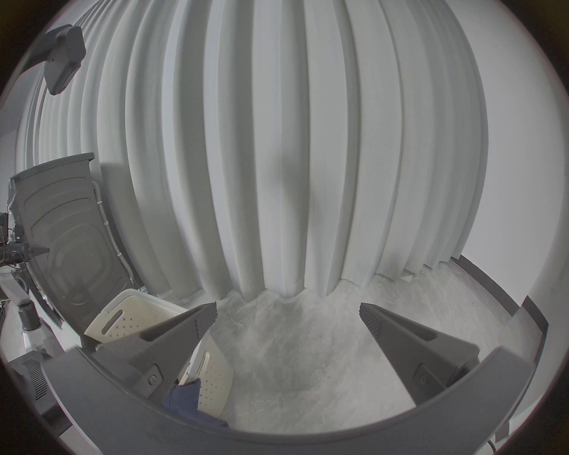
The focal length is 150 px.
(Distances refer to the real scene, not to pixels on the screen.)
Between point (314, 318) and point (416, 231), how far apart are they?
68.1cm

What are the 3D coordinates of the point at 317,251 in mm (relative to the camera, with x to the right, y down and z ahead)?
(147, 109, 690)

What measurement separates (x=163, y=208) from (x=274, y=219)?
49.8 centimetres

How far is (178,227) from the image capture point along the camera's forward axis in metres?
0.646

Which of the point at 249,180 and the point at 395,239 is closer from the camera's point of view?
the point at 249,180

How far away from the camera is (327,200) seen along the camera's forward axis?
581mm

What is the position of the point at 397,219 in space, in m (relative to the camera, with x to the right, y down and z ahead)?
(0.575, -0.040, 0.683)

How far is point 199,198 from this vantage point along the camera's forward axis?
54.8 centimetres

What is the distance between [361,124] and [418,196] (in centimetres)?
43.2

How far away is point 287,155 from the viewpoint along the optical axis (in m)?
0.499

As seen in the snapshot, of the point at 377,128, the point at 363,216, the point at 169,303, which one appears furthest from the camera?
the point at 363,216

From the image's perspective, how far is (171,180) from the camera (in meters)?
0.550

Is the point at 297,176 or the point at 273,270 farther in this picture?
the point at 273,270

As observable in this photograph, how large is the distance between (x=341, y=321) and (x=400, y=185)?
0.699 m

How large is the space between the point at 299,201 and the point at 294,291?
0.479 meters

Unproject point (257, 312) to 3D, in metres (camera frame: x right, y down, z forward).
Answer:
(-0.133, 0.418, 0.697)

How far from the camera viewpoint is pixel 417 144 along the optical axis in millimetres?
508

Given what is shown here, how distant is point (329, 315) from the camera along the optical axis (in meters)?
0.662

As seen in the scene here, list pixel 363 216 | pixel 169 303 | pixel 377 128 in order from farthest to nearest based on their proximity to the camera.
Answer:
pixel 363 216 > pixel 377 128 > pixel 169 303

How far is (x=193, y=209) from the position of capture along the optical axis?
0.540 m

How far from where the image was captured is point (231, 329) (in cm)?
59.9

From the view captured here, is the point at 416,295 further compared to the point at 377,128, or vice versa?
the point at 416,295

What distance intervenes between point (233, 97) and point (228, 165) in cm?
24.1
